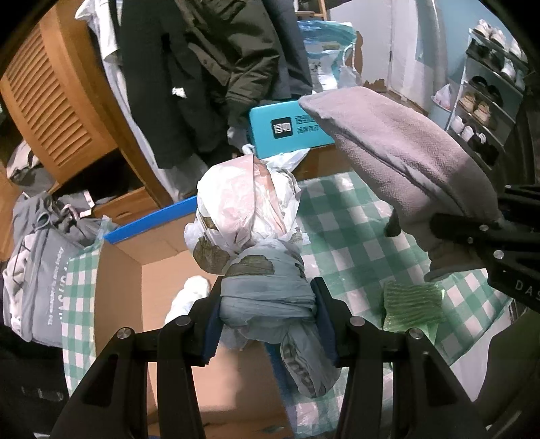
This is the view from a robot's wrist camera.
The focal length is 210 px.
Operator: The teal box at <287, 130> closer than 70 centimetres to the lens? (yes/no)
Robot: yes
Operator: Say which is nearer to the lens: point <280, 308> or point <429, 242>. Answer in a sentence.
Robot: Point <280, 308> is closest.
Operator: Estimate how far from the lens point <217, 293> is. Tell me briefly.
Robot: About 9.4 centimetres from the camera.
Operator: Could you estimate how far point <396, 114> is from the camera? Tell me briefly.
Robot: Close to 12.6 centimetres.
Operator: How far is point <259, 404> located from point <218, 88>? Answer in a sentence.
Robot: I get 70.1 centimetres.
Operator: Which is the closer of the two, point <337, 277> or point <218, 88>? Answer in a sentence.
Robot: Point <337, 277> is nearer the lens.
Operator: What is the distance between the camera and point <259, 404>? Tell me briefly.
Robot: Close to 20.1 centimetres.
